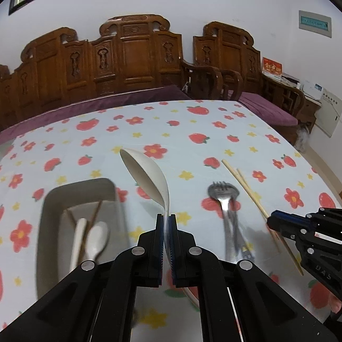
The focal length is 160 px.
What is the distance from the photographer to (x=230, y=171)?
0.32m

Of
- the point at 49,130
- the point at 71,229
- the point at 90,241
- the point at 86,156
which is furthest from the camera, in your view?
the point at 49,130

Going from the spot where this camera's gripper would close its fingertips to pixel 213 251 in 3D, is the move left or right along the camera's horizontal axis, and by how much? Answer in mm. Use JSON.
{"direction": "right", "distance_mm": 64}

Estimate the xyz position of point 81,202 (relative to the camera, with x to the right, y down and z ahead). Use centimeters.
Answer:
(-15.3, 5.3, 24.2)

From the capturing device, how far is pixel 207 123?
471 mm

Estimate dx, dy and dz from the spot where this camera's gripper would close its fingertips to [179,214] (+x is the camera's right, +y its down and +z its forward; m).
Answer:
(0.018, 0.026, 0.120)

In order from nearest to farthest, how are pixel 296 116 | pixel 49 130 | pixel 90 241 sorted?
pixel 90 241
pixel 49 130
pixel 296 116

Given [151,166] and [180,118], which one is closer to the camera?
[151,166]

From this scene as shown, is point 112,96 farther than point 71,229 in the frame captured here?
Yes

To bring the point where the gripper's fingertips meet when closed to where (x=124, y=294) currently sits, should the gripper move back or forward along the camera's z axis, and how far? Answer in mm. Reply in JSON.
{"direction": "back", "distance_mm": 81}

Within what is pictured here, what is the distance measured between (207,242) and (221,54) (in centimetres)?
143.2

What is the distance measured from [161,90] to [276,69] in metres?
1.27

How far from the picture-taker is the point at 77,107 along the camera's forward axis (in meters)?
0.88

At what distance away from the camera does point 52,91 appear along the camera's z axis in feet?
2.87

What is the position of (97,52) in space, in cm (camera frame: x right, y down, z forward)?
(-52.5, -87.1, 85.1)

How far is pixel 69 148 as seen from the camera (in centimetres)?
36.8

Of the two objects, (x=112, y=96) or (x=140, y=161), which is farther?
(x=112, y=96)

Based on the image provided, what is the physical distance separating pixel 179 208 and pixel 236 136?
0.949 feet

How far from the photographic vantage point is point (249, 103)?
923mm

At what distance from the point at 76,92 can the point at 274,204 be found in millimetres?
1303

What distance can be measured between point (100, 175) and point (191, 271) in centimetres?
28.1

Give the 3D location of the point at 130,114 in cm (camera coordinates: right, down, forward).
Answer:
(-13.3, -18.7, 50.3)

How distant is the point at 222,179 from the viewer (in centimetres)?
30.5

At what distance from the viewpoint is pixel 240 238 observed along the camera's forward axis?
0.707 feet

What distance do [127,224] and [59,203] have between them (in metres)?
0.12

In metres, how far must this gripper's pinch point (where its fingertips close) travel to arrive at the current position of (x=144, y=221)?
0.12

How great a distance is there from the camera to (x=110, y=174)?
0.31 meters
